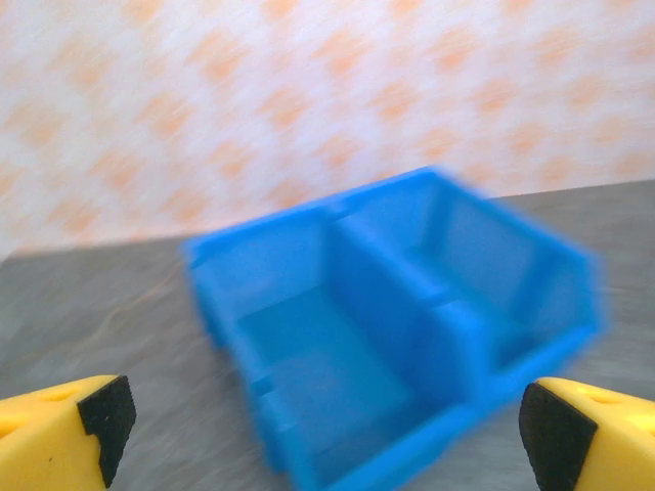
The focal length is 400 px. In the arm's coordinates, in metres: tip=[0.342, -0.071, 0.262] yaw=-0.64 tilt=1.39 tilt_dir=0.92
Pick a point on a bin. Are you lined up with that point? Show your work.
Bin: at (307, 213)
Spot straight below the gripper: below the picture
Gap right in the picture ≈ -0.018 m
Gap up in the picture ≈ 0.291 m
Picture right, in the arm's axes = (cos(yaw), sin(yaw)) = (cos(-0.64), sin(-0.64)) = (0.802, -0.597)
Picture up, in the arm's axes = (-sin(yaw), cos(yaw)) = (0.597, 0.802)
Move = gap right × picture right + gap up × picture up = -0.018 × (0.802, -0.597) + 0.291 × (0.597, 0.802) = (0.159, 0.244) m
Goal = tip + move = (0.342, -0.071) + (0.159, 0.244) = (0.501, 0.173) m
Distance to move = √(0.159² + 0.244²) = 0.291 m
Lined up (within 0.02 m)? 0.291 ≥ 0.02, so no
